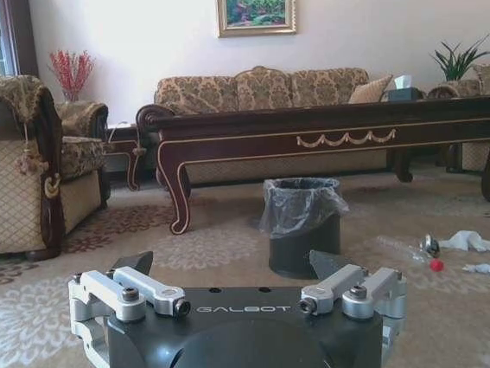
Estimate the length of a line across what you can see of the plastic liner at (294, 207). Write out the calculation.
True size ≈ 22.0 cm
Opposite edges: (265, 210), (346, 202)
Size in pixels = √((346 − 265)² + (210 − 202)²) = 81 px
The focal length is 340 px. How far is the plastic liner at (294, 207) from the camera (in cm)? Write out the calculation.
Depth = focal length × true size ÷ size in pixels = 340 × 22.0 ÷ 81 = 92.3 cm
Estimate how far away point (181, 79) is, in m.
3.123
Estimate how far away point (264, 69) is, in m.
3.241
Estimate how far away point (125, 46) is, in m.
3.297
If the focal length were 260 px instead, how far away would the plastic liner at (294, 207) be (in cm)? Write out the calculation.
Depth = focal length × true size ÷ size in pixels = 260 × 22.0 ÷ 81 = 70.6 cm
